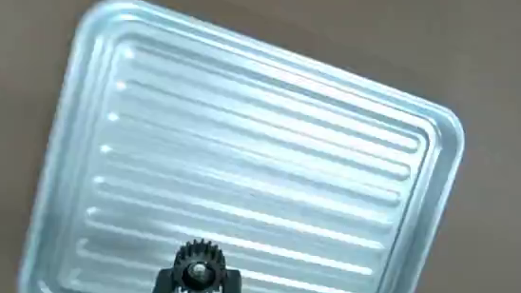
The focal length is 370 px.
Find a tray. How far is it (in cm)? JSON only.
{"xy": [248, 165], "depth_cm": 23.2}
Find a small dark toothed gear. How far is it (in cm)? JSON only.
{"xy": [198, 271], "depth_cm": 14.6}
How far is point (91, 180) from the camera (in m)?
0.217
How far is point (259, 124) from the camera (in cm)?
23.0
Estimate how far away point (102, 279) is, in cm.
22.7
